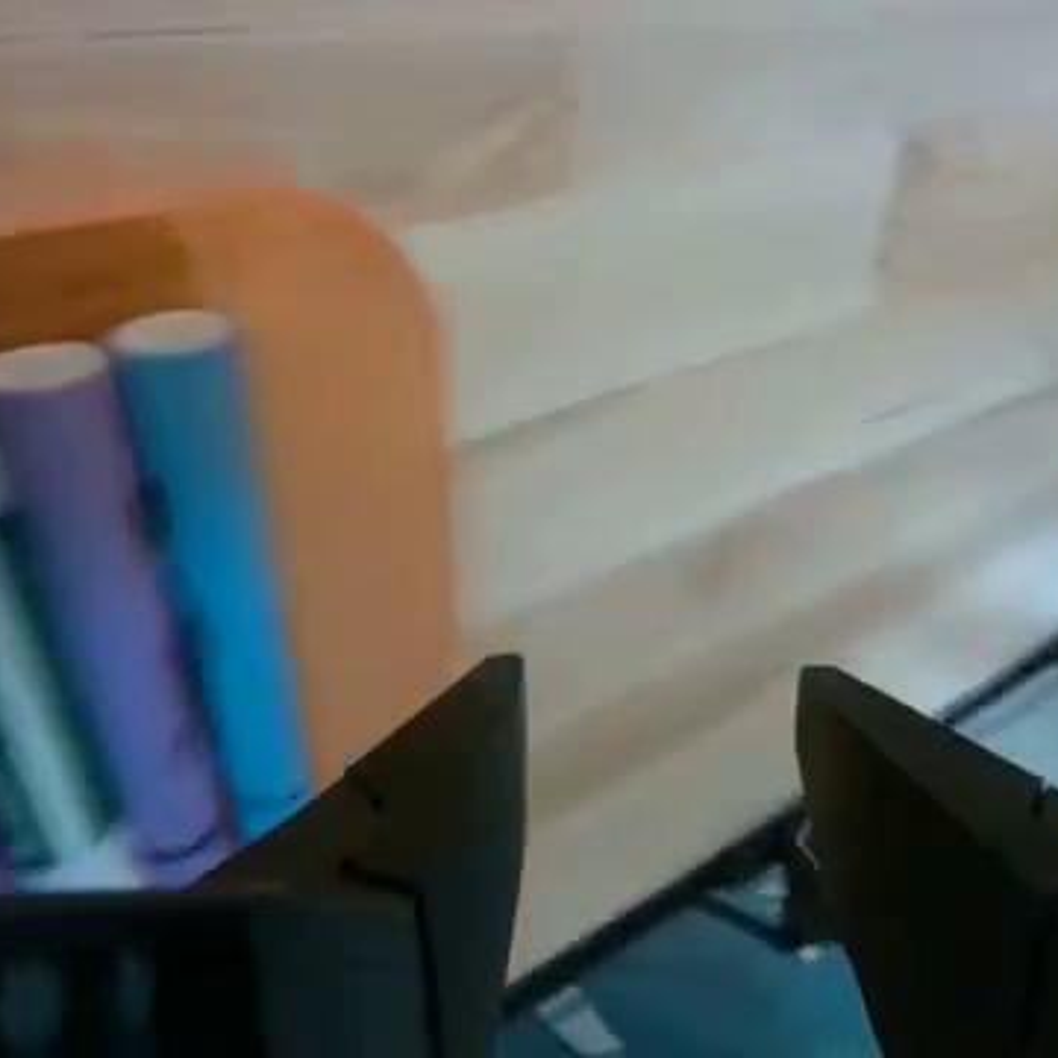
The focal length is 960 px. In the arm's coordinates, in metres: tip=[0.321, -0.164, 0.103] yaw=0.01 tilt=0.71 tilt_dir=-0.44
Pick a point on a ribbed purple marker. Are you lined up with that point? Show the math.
Ribbed purple marker: at (39, 386)
Where the gripper would land if it went straight down: (327, 402)
Error right in the image ≈ -0.044 m
Error up in the image ≈ 0.024 m
Image right, in the arm's axes = (cos(yaw), sin(yaw)) = (cos(0.01), sin(0.01)) = (1.000, 0.010)
Image up, in the arm's axes = (-sin(yaw), cos(yaw)) = (-0.010, 1.000)
Move = error right × image right + error up × image up = -0.044 × (1.000, 0.010) + 0.024 × (-0.010, 1.000) = (-0.044, 0.024) m
New position = tip + move = (0.321, -0.164) + (-0.044, 0.024) = (0.277, -0.140) m
Length of the move = √((-0.044)² + 0.024²) = 0.050 m
Lined up (within 0.02 m)? 0.050 ≥ 0.02, so no
